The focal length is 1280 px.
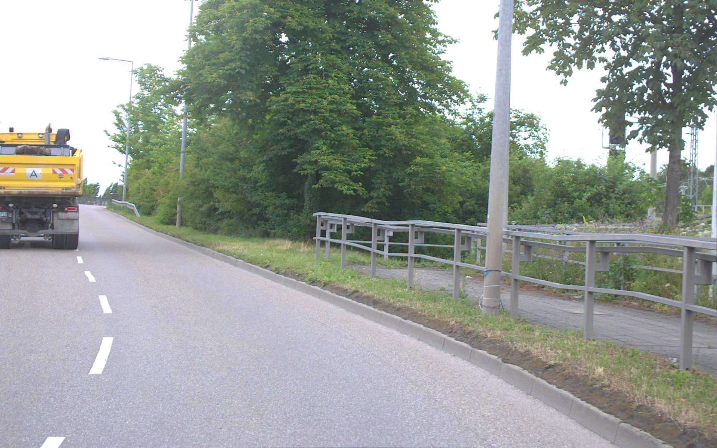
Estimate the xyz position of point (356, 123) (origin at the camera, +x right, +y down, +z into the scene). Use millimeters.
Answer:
(21, -2574, 34633)

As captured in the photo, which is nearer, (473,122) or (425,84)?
(425,84)

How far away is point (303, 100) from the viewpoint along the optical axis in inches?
1314

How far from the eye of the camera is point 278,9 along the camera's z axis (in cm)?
3309

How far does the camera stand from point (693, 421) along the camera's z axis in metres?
7.73

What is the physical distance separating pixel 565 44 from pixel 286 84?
41.5 feet

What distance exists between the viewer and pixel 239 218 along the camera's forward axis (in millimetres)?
42307

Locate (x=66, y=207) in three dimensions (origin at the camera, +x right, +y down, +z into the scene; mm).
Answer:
(-7807, -320, 34511)

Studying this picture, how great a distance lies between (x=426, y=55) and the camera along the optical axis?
3515 cm

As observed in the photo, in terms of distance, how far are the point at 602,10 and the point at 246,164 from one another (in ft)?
67.0

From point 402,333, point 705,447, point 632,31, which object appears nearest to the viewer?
point 705,447

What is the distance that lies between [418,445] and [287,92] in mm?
28106

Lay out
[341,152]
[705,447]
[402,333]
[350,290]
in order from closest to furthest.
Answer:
[705,447]
[402,333]
[350,290]
[341,152]

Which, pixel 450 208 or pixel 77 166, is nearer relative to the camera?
pixel 77 166

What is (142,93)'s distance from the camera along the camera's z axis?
3141 inches

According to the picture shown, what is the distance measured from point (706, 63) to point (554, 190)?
13.2m

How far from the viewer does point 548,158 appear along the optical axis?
1577 inches

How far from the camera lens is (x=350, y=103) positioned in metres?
33.6

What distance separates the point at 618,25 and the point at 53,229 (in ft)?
58.3

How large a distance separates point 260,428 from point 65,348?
200 inches

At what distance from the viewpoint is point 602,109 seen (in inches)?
874

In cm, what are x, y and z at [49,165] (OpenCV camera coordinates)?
(-801, -141, 3346)

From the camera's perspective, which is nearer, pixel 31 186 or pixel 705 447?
pixel 705 447
